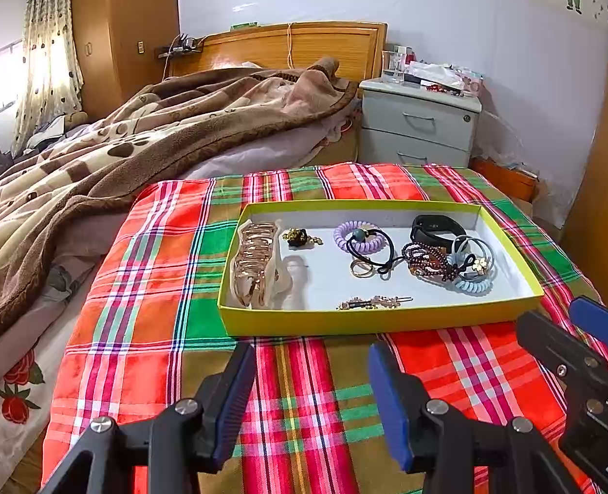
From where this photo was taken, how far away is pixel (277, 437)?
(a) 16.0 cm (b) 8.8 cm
a
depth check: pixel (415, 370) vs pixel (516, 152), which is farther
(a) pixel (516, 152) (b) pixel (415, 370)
a
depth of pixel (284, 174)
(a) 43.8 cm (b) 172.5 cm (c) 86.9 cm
a
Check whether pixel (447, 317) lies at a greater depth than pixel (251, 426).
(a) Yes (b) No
a
